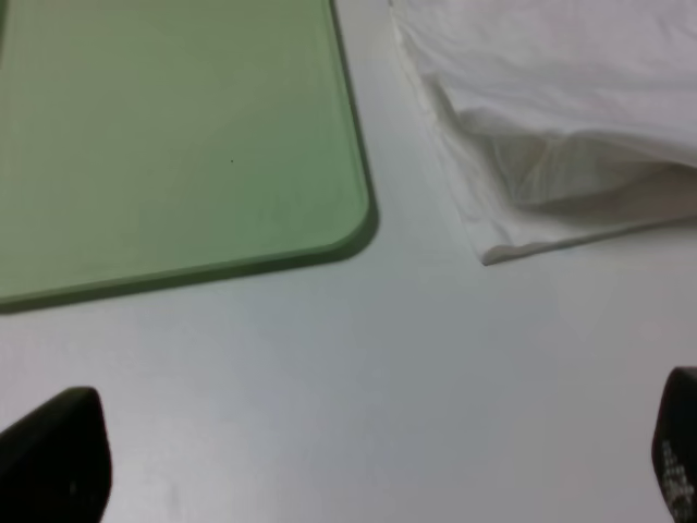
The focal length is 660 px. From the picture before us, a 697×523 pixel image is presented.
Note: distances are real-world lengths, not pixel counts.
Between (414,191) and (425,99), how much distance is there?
73mm

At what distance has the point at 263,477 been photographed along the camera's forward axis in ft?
1.127

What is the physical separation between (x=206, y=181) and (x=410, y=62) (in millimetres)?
167

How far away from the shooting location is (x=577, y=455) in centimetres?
34.1

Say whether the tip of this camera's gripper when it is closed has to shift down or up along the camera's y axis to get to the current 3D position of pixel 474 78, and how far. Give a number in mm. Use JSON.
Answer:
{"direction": "up", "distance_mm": 140}

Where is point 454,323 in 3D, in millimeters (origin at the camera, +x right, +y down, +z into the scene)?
(57, 33, 378)

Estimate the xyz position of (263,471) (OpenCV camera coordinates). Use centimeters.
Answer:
(-4.8, 10.7, 34.5)

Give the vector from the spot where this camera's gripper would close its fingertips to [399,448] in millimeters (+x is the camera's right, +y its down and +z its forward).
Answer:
(20, 65, 223)

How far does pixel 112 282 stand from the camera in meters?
0.402

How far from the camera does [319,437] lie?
1.155 ft

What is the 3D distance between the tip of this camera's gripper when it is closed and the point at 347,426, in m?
0.237

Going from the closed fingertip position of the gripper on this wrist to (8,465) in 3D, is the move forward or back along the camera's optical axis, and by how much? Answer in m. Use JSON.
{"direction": "back", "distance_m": 0.031}

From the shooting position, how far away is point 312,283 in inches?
15.62

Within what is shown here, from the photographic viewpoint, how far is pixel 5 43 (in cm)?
50.8

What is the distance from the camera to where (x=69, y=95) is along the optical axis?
478mm

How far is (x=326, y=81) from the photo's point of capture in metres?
0.474

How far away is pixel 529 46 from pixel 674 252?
0.178 metres

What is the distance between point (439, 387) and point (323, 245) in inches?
4.40

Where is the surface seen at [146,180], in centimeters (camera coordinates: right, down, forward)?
(-13.8, -5.7, 43.9)

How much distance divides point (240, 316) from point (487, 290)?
0.146 metres

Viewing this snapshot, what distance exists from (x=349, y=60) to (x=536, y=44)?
0.437ft

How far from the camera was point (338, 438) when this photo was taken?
0.351m
